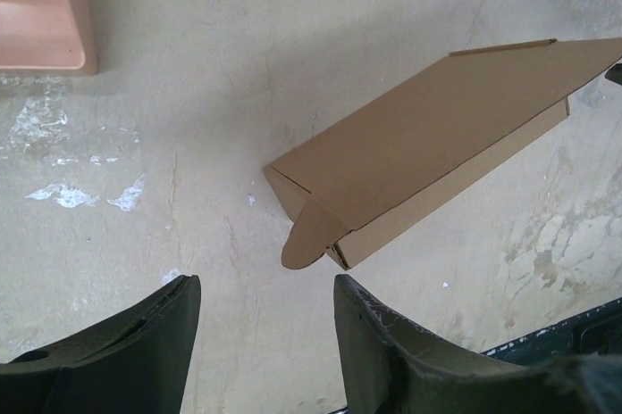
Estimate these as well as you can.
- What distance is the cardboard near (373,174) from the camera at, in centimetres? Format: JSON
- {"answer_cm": 20}
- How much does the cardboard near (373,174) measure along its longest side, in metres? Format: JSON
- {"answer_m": 0.20}
